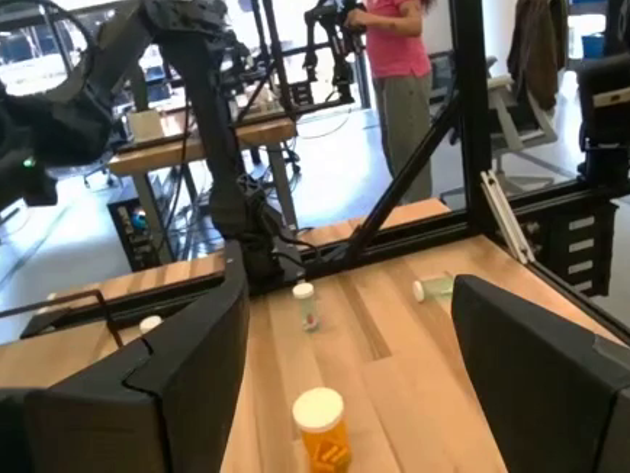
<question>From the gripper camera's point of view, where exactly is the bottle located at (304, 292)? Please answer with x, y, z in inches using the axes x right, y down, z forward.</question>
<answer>(-0.1, 3.9, 24.0)</answer>
